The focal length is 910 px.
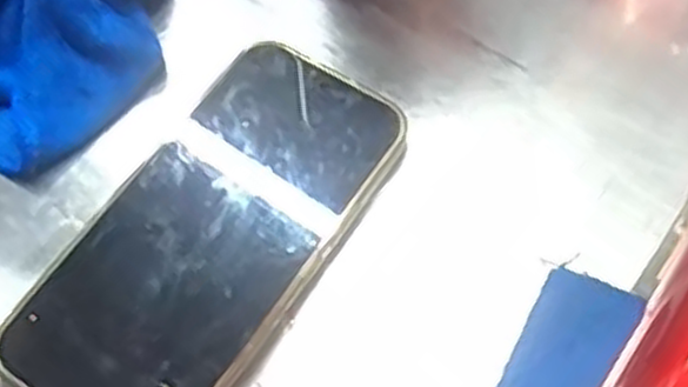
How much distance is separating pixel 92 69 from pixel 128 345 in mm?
113

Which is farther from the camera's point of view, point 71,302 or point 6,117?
point 6,117

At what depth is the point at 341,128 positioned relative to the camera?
0.344 m

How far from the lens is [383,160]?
336 millimetres

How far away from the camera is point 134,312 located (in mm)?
315

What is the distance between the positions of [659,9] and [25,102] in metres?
0.340

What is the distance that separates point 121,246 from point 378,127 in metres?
0.103

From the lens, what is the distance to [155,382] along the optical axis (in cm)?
30.2

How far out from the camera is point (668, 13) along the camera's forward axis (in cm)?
50.4

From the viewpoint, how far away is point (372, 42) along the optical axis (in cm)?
37.9

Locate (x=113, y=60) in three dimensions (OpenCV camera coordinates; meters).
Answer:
(-0.089, -0.052, 0.359)

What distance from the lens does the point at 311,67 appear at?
0.356 meters

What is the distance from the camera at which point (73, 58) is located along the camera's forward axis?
1.173ft

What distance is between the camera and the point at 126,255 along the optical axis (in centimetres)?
32.5

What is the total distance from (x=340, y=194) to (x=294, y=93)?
46 mm

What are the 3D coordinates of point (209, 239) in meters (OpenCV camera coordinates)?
(-0.048, 0.016, 0.327)

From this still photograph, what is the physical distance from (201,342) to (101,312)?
3.8 cm

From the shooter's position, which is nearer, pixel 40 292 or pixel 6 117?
pixel 40 292

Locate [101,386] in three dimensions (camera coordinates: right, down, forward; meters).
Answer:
(-0.080, 0.063, 0.302)

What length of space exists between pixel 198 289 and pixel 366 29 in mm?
133
